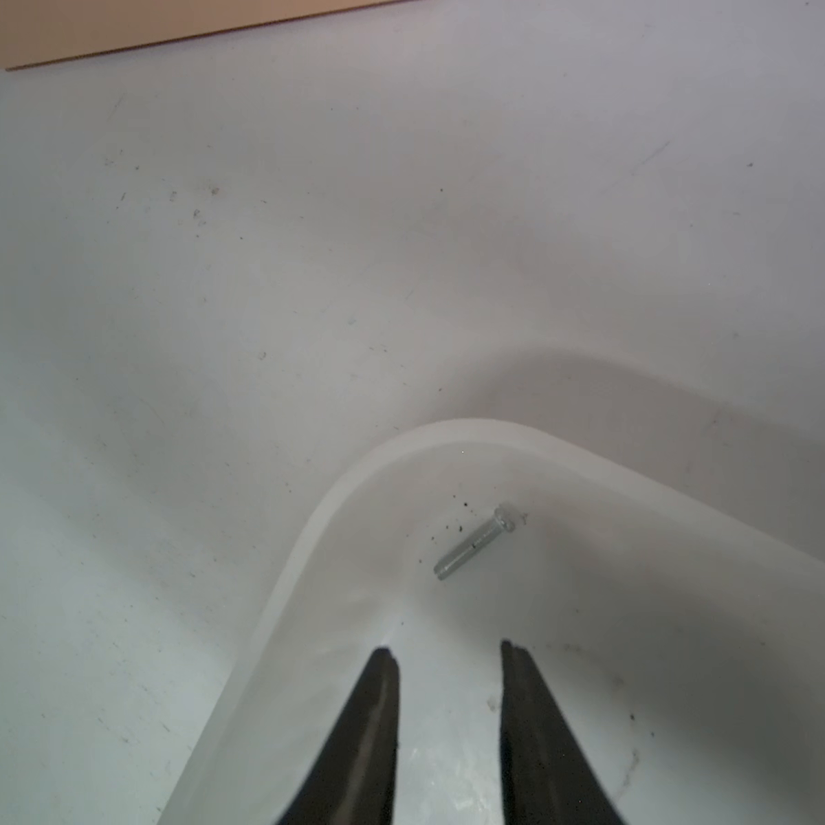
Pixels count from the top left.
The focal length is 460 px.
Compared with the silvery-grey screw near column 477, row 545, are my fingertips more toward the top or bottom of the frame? The fingertips are closer to the bottom edge than the silvery-grey screw near column 477, row 545.
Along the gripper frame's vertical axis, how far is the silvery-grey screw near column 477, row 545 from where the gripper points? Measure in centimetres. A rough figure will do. The gripper should go 3 centimetres down.
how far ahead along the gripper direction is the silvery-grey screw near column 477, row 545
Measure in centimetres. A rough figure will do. About 7 centimetres, forward only.
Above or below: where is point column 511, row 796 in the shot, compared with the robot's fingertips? Point column 511, row 796 appears below the robot's fingertips in the shot.
